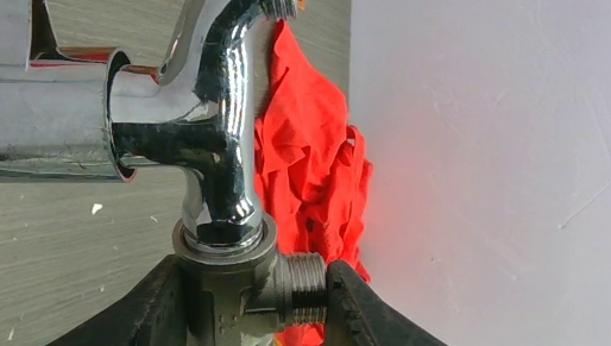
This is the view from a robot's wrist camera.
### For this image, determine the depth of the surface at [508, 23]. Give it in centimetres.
74.9 centimetres

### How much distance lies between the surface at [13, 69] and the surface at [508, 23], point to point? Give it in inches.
29.8 inches

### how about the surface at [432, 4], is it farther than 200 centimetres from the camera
no

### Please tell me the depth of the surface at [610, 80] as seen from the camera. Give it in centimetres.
70.2 centimetres

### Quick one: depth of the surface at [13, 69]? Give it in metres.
0.095 metres

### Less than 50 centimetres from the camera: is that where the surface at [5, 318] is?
yes

